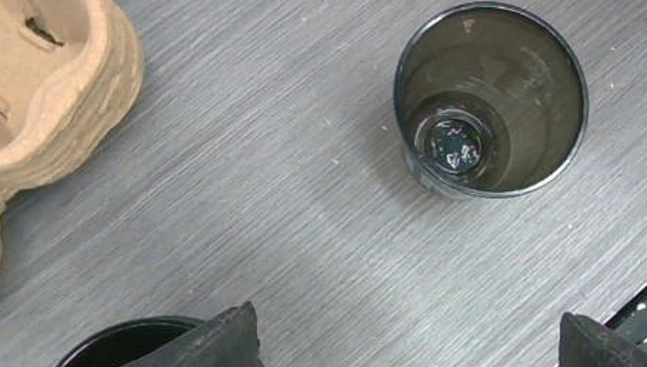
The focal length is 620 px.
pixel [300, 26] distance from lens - 0.375 m.
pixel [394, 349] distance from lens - 0.341 m.
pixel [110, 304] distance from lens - 0.348 m.
